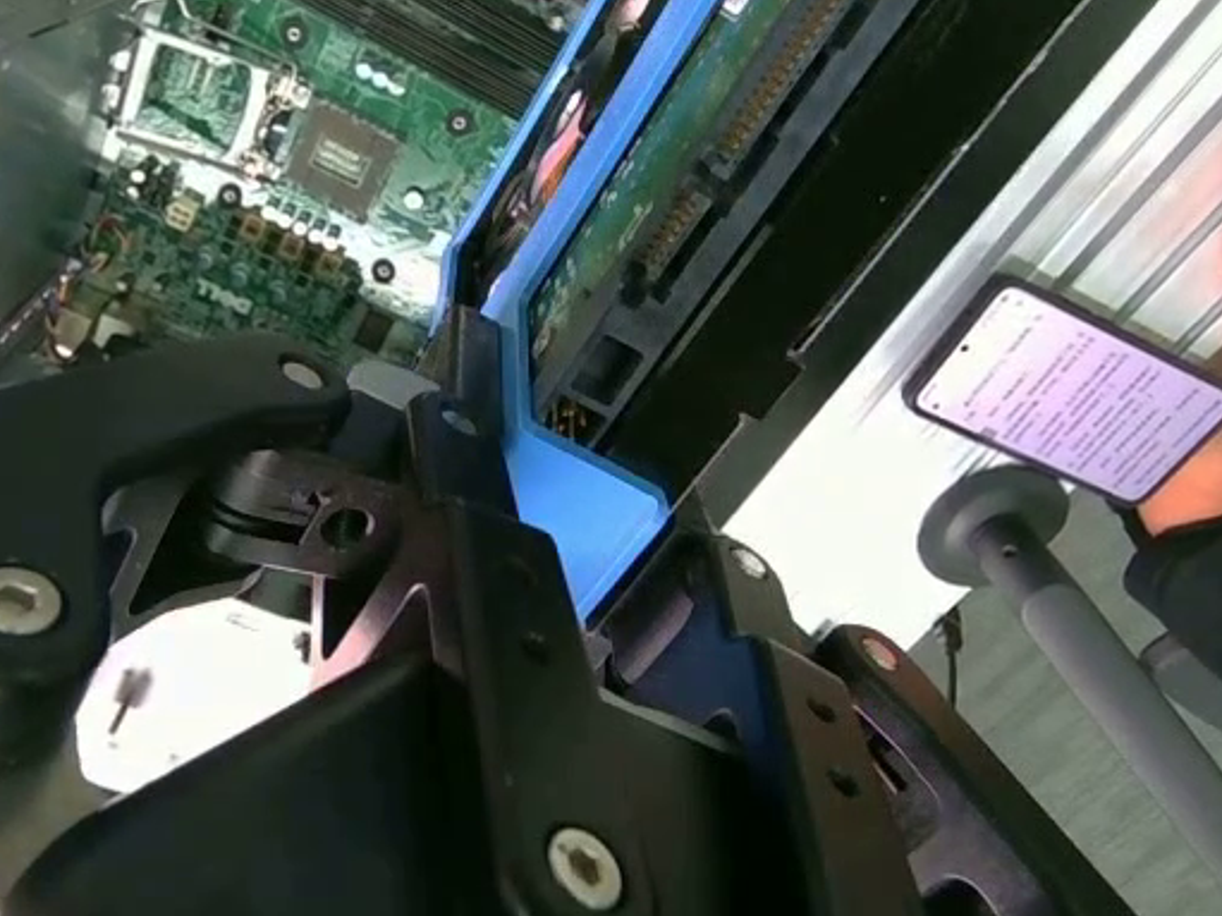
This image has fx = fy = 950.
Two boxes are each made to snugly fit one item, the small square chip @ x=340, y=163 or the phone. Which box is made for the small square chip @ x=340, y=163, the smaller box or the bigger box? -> the smaller box
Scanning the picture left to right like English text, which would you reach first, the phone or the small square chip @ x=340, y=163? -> the small square chip
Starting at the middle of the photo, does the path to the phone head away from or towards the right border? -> towards
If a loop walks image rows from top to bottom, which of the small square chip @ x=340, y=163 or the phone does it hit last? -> the phone
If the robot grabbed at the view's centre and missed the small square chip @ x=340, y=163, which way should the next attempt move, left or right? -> left
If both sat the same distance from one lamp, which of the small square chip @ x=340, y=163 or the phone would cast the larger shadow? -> the phone
